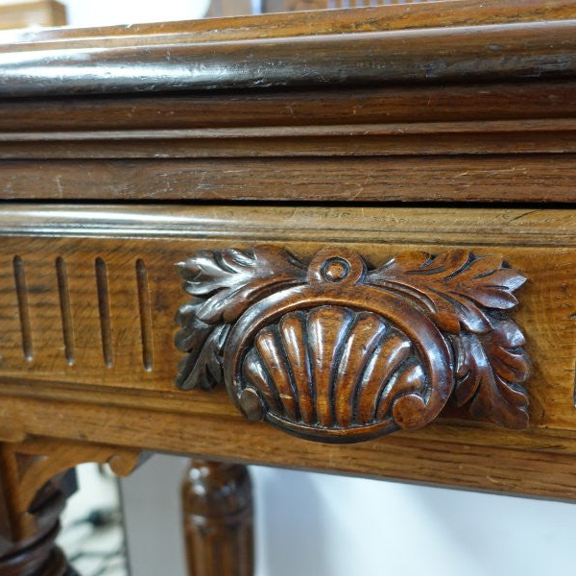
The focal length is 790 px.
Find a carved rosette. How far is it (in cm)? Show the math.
Location: (354, 338)
Edges: (179, 324), (524, 352)
Apparent size = √((524 - 179)² + (352 - 324)²) = 346 px
True size ≈ 15.5 cm
Depth = focal length · true size / apparent size = 790 · 15.5 / 346 = 35.4 cm
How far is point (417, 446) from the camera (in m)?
0.398
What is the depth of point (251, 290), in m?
0.365
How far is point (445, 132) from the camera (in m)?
0.344
